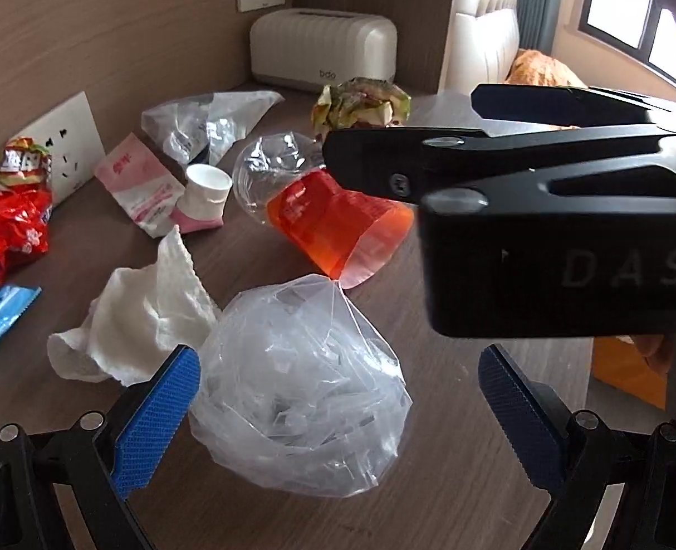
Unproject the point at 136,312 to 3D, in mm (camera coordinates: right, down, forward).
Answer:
(-97, 19, 145)

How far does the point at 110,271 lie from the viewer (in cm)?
19.5

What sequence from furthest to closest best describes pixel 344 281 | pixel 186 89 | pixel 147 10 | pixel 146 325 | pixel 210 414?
pixel 186 89 > pixel 147 10 > pixel 344 281 > pixel 146 325 > pixel 210 414

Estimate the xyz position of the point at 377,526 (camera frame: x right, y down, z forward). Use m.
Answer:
(0.017, 0.107, 0.116)

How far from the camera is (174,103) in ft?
0.76

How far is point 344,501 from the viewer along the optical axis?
124 millimetres

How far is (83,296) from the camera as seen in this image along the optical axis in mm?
181

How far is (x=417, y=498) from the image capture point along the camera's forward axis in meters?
0.12

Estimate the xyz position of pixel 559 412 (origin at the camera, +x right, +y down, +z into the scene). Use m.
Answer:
(0.057, 0.036, 0.070)

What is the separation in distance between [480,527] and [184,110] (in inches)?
12.98

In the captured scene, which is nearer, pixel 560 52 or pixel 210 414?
pixel 210 414

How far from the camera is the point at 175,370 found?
0.09m

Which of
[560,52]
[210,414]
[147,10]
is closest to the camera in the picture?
[210,414]

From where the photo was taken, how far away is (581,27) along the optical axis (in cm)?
134.6

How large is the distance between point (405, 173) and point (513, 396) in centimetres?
6.8

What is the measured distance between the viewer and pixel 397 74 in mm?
390

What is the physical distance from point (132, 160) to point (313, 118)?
0.15 metres

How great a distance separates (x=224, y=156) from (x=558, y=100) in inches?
10.17

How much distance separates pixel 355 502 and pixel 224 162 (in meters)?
0.27

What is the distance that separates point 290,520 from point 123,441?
3.53 inches

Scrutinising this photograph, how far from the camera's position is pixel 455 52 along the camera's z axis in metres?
0.53

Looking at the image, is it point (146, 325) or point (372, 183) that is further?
point (146, 325)

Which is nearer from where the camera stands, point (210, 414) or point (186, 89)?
point (210, 414)
